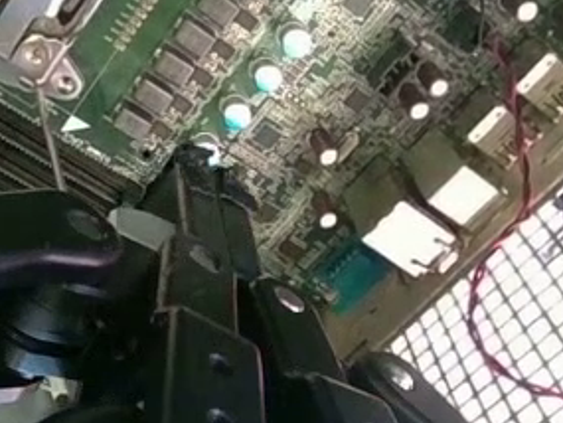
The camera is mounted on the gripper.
### Please tell me the depth of the point at (524, 62) as seen from the camera.
(a) 22.9 centimeters (b) 119.2 centimeters (c) 39.7 centimeters (d) 68.8 centimeters
(a)

### How far are the point at (153, 117) and the point at (398, 398) from each other?
(a) 6.6 centimeters (b) 14.0 centimeters
(b)

### how far the point at (151, 404) from the point at (540, 309)
(a) 14.1 centimeters (b) 23.5 centimeters
(a)

### At what distance from the camera does the point at (151, 404) appear?
(a) 14.9 centimeters (b) 8.3 centimeters
(b)

### From where this photo was taken, how far away is the point at (398, 398)?
(a) 5.4 centimeters (b) 16.6 centimeters (c) 11.4 centimeters (d) 7.8 centimeters
(c)

### Quick check: how far is the point at (372, 331) from the point at (524, 62)?
(a) 12.4 centimeters (b) 8.8 centimeters (c) 6.2 centimeters
(b)

### Depth of the point at (372, 331) from the viewer?
(a) 7.0 centimeters (b) 46.4 centimeters (c) 24.7 centimeters (d) 13.1 centimeters
(c)

